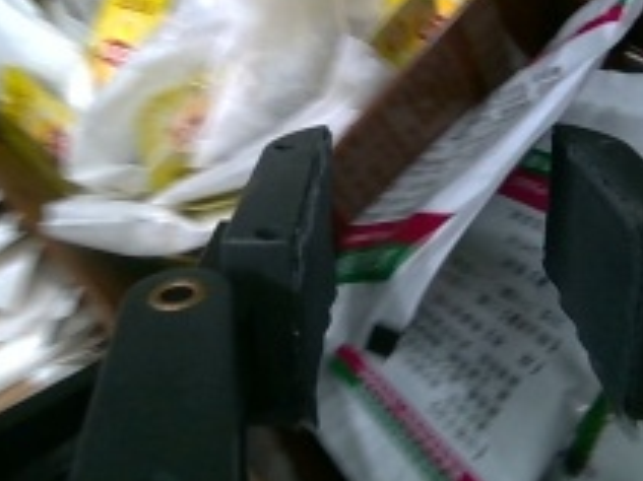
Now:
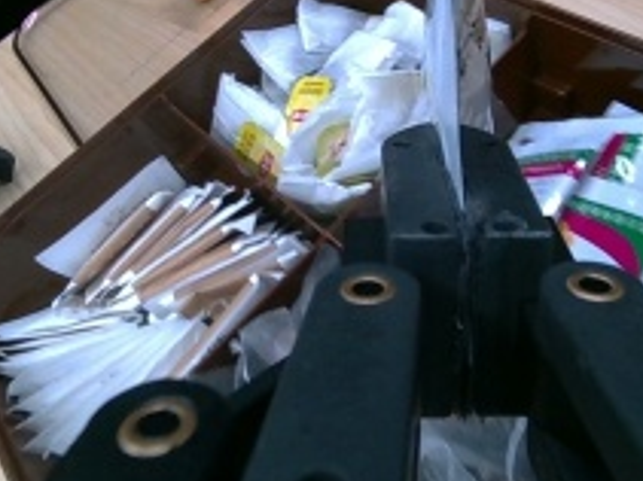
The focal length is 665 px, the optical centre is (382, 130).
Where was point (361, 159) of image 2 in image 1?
[225, 168]
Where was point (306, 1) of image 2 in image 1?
out of view
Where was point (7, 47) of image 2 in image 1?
out of view
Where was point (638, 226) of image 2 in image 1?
out of view
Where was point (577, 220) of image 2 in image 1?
out of view
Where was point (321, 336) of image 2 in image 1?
on the gripper
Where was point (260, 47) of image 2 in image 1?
out of view
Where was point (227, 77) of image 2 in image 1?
out of view
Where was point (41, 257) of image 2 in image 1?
out of view
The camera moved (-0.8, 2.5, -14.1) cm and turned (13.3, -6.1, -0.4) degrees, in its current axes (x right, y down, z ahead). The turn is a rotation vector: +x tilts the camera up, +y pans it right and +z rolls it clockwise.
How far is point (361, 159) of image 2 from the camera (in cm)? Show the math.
Same point in image 1: (225, 168)
Lens distortion: small
Without the rotation = (225, 168) rotated by (-13.3, 6.1, 0.4) degrees = (293, 325)
Disparity in y = 325 − 159 = 166 px
Pixels from centre = 325 − 130 = 195 px
Depth = (focal length × move down − pixels from centre × move ahead) ÷ disparity = (665 × 2.5 − 195 × (-14.1)) ÷ 166 = (1662.5 − (-2749.5)) ÷ 166 = 4412 ÷ 166 = 26.6 cm
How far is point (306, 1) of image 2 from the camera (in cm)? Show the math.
Same point in image 1: out of view, so can't triangulate
Depth ≈ 34.5 cm
